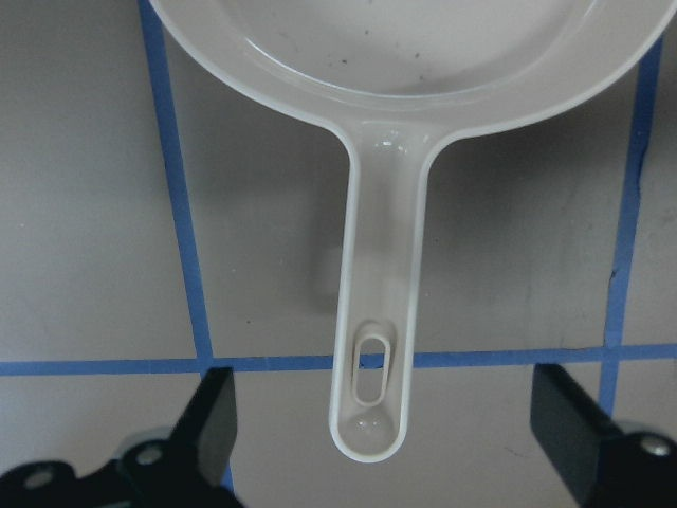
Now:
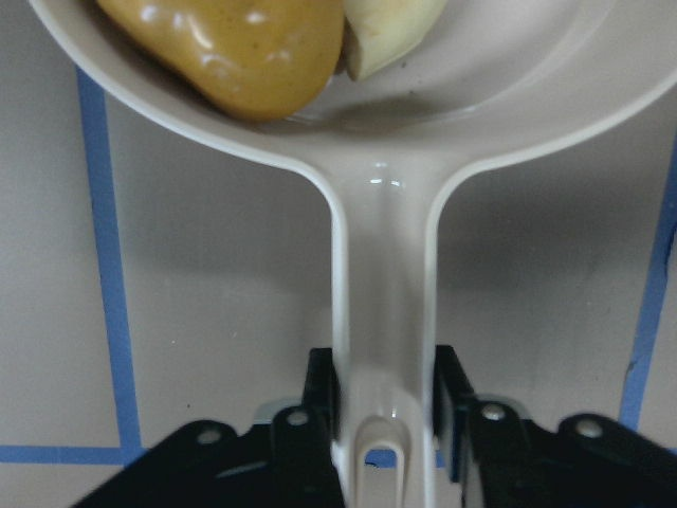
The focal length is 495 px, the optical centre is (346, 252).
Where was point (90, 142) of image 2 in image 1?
[161, 113]
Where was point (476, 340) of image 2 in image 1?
[478, 258]
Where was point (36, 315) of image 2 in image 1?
[127, 254]
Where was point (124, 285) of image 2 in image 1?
[193, 226]
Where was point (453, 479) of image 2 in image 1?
on the gripper
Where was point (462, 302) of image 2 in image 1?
[465, 226]
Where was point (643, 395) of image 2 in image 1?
[626, 299]
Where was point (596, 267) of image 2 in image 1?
[576, 190]
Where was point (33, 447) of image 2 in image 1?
[129, 360]
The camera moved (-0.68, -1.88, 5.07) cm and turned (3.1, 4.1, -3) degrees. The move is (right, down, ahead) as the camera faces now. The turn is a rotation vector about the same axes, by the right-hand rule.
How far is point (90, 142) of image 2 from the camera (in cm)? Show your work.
Same point in image 1: (161, 113)
Lens distortion: small
Without the rotation = (161, 113) rotated by (-3.1, -4.1, 3) degrees = (130, 127)
Shift in x = 130 − 90 = 40 px
Pixels from centre = 130 − 346 = -216 px
Depth = (focal length × move right − pixels from centre × move ahead) / shift = (495 × (-0.68) − (-216) × 5.07) / 40 = (-336.6 − (-1095.12)) / 40 = 758.52 / 40 = 19.0 cm
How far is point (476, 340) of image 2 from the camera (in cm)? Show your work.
Same point in image 1: (478, 258)
Lens distortion: small
Without the rotation = (478, 258) rotated by (-3.1, -4.1, 3) degrees = (440, 290)
Shift in y = 290 − 340 = -50 px
Pixels from centre = 290 − 252 = 38 px
Depth = (focal length × move down − pixels from centre × move ahead) / shift = (495 × (-1.88) − 38 × 5.07) / (-50) = (-930.6 − 192.66) / (-50) = -1123.26 / (-50) = 22.5 cm
